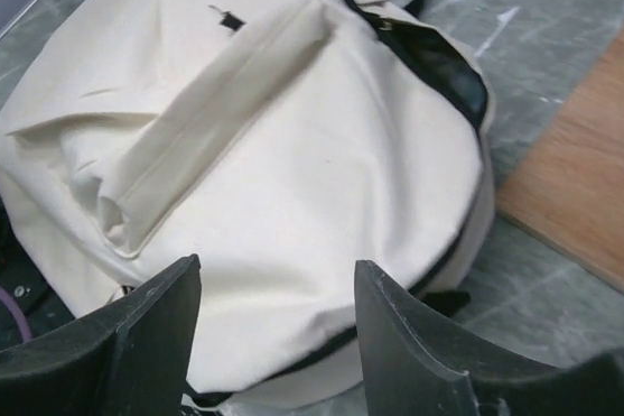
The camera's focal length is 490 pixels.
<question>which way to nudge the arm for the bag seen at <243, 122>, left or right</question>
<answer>left</answer>
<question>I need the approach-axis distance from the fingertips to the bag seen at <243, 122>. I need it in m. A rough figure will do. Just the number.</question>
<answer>0.18</answer>
